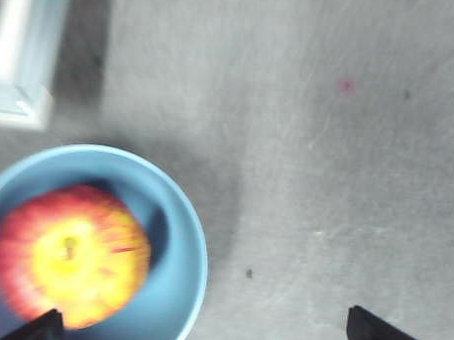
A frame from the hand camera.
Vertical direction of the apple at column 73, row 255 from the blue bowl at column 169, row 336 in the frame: up
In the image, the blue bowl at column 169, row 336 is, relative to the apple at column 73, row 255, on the right.
